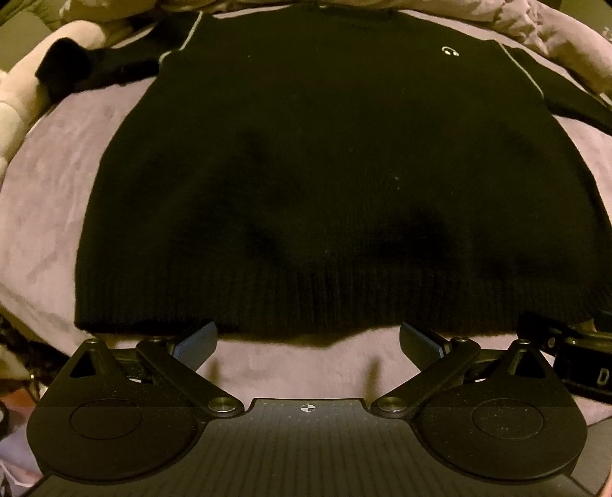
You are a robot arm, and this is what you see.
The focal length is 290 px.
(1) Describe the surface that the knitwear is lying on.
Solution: a soft, pale pinkish blanket
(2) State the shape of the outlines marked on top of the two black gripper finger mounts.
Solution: round
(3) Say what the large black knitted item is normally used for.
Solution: wearing on the upper body
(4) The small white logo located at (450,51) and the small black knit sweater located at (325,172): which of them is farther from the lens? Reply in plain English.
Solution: The small white logo, I'd say.
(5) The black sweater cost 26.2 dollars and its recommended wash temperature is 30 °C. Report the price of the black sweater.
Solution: 26.2 dollars
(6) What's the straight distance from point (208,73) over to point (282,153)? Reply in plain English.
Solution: Just about 18.7 cm.
